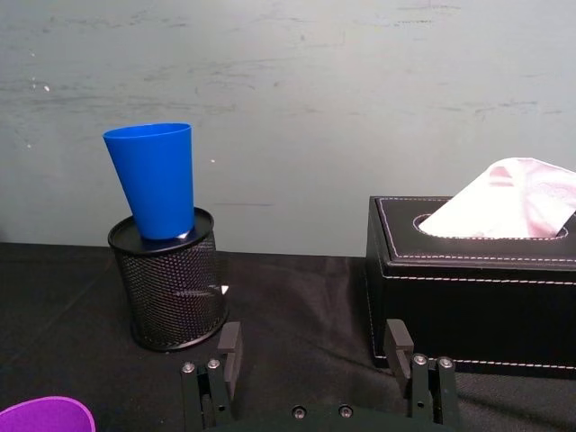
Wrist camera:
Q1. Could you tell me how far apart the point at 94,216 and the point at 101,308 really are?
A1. Approximately 51.6 centimetres

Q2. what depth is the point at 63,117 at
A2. Approximately 70.4 centimetres

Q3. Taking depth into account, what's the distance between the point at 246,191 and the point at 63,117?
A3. Approximately 39.6 centimetres

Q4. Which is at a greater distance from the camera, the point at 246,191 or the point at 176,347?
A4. The point at 246,191

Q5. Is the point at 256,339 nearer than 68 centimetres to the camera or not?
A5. Yes

